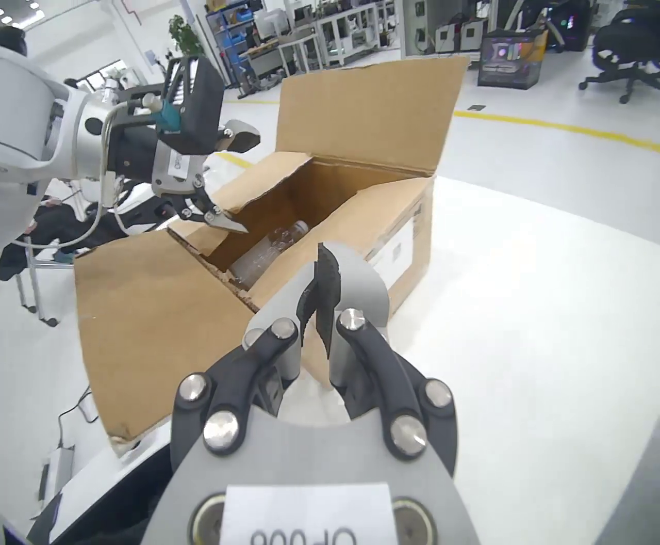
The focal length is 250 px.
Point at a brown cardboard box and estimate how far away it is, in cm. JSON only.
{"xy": [361, 137], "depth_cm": 32.1}
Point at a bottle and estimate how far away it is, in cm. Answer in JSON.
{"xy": [253, 263], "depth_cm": 44.2}
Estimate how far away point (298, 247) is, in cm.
30.1
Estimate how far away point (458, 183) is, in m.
0.49
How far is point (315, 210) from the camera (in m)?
0.49
